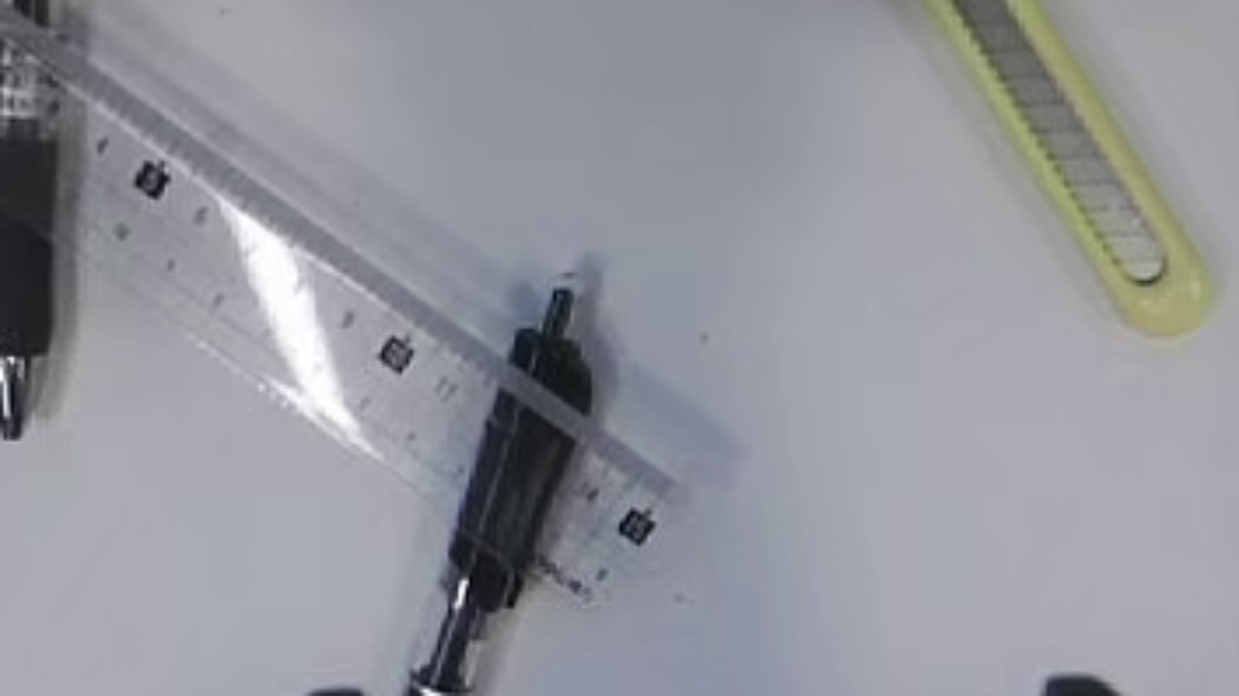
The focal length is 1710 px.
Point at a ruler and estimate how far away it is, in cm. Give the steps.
Location: (271, 274)
Opposite edges: (209, 349), (318, 194)
Apparent size = √((318 - 209)² + (349 - 194)²) = 189 px
Physical size ≈ 3.2 cm
Distance = focal length · physical size / apparent size = 1710 · 3.2 / 189 = 29.0 cm
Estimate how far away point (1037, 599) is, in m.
0.295
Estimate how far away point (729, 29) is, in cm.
28.1
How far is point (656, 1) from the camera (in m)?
0.282
